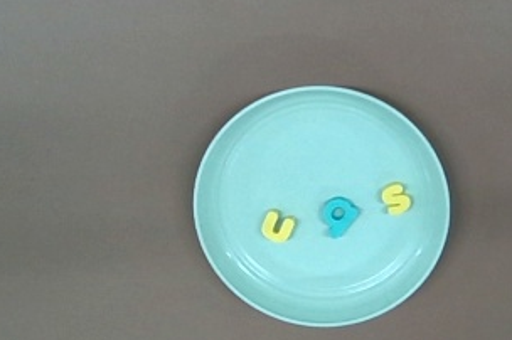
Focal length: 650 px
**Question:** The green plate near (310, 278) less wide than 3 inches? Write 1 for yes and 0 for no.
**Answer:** 0

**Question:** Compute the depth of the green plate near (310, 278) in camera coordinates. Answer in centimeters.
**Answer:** 55 centimeters

